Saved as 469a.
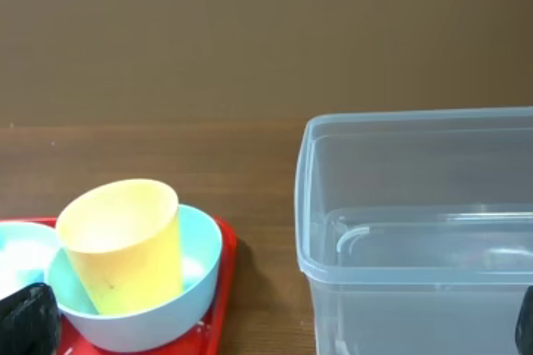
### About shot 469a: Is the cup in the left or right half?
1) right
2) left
2

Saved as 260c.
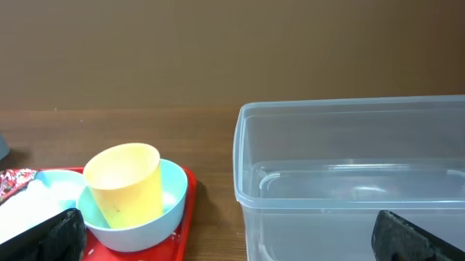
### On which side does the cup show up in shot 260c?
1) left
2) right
1

